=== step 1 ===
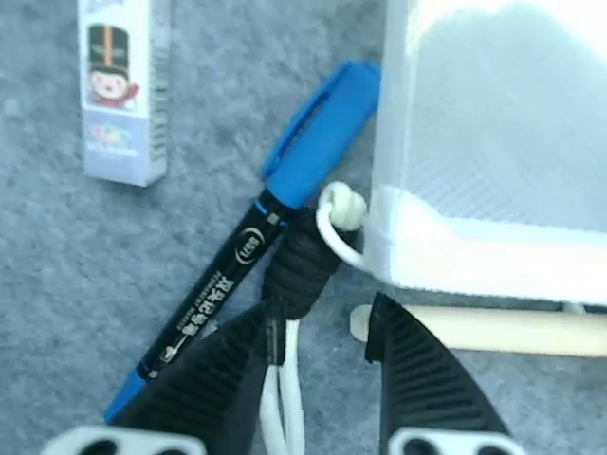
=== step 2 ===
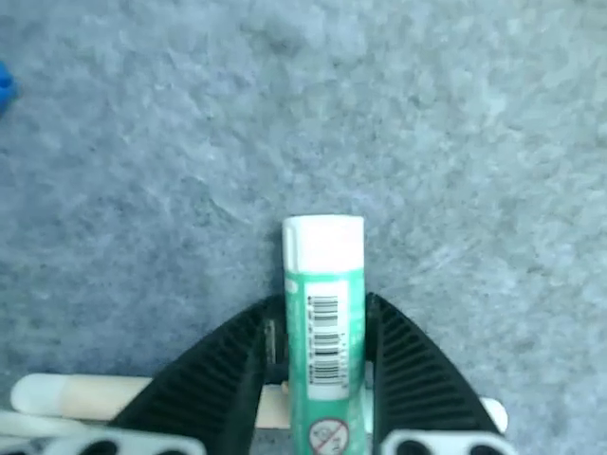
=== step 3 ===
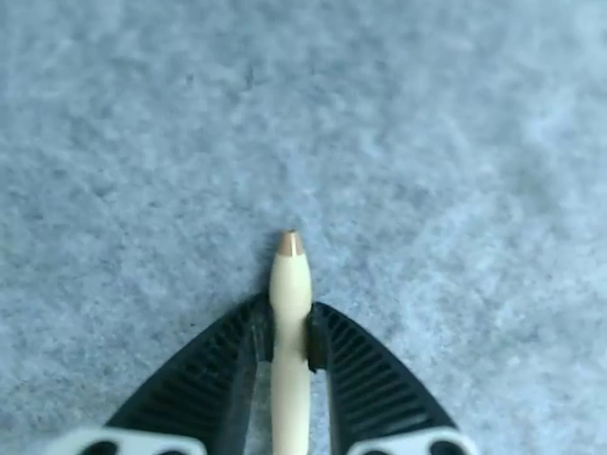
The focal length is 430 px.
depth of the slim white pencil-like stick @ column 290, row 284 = 106 millimeters.
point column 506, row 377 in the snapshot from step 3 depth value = 120 millimeters.
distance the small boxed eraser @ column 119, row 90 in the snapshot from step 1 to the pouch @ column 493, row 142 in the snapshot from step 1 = 95 millimeters.
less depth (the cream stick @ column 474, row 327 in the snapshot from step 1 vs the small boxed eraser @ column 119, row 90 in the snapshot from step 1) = The small boxed eraser.
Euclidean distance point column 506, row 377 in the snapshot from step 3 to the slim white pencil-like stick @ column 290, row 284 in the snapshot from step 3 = 67 millimeters.
